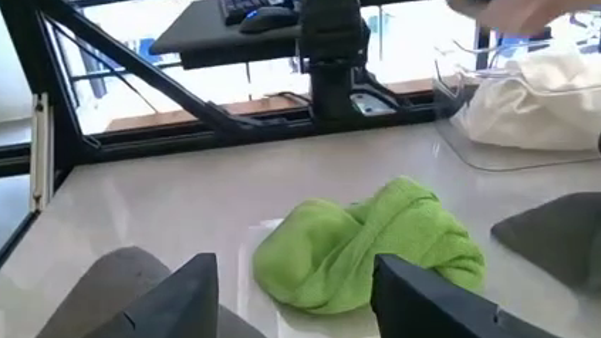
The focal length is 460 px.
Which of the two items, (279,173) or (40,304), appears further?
(279,173)

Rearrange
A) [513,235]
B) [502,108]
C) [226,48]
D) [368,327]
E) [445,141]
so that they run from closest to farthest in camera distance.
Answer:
[368,327]
[513,235]
[502,108]
[445,141]
[226,48]

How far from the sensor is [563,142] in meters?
0.501

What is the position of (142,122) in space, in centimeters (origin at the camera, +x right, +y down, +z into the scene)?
(-23.5, -6.9, 66.7)

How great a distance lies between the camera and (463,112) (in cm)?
54.1

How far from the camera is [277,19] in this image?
3.163 feet

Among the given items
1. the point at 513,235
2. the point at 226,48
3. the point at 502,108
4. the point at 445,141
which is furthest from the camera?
the point at 226,48

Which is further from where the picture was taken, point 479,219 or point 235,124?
point 235,124

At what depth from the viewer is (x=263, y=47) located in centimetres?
94.9

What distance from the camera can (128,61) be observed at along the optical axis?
55.2 cm

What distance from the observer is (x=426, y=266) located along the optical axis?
0.342 meters

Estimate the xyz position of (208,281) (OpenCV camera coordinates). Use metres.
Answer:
(-0.018, 0.022, 0.086)

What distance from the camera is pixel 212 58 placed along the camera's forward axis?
96.8cm

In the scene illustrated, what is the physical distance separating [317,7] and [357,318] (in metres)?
0.366

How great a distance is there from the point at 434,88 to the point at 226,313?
18.56 inches

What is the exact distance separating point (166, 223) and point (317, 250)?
0.191 meters

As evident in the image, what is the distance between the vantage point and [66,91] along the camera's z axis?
0.557 meters

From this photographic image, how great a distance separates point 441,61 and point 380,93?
9.4 centimetres

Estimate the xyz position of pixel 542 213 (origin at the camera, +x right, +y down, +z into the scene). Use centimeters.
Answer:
(19.3, 3.7, 38.8)

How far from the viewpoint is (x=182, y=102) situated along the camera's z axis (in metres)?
0.587

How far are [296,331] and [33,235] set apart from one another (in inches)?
12.65

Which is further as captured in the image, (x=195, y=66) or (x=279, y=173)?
(x=195, y=66)

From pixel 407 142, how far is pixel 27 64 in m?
0.474
